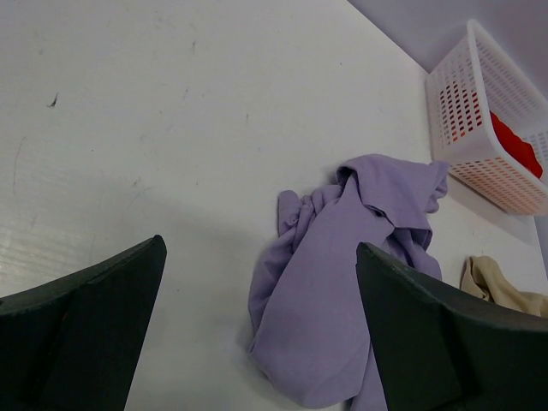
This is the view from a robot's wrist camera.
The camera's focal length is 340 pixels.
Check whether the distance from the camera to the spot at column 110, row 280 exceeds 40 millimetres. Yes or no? Yes.
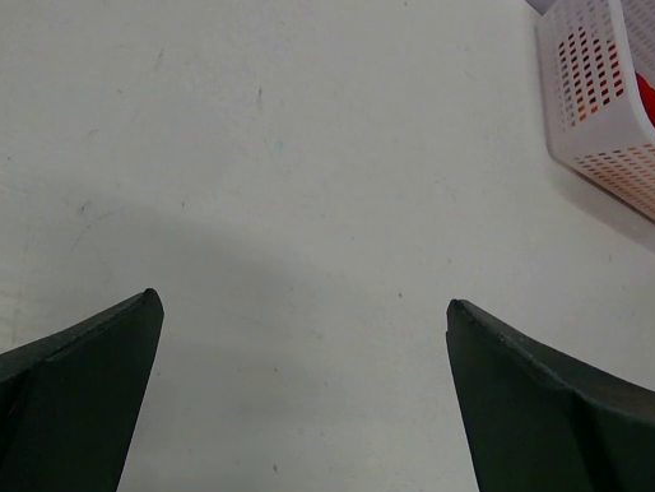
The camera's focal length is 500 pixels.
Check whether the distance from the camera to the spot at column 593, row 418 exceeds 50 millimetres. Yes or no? Yes.
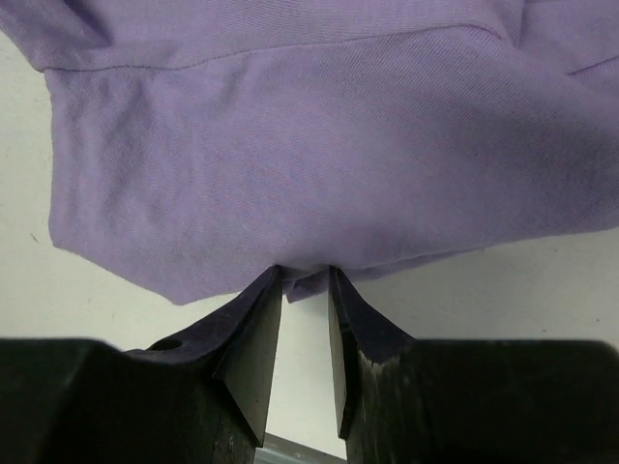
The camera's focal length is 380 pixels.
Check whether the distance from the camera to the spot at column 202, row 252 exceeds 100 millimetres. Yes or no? Yes.
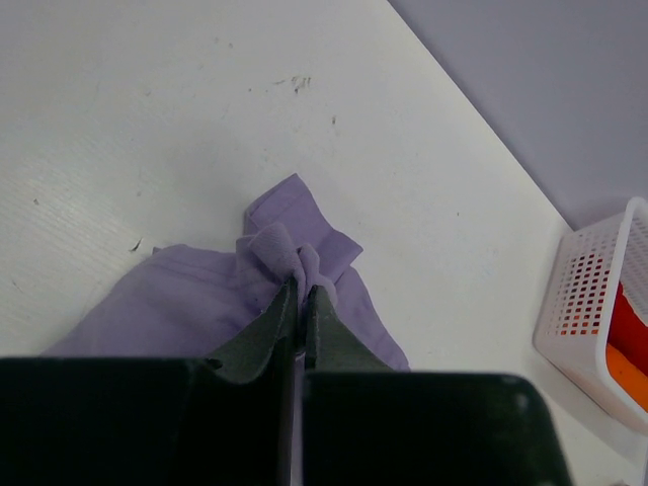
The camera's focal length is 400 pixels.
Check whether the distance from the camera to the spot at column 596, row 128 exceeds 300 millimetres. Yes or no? Yes.
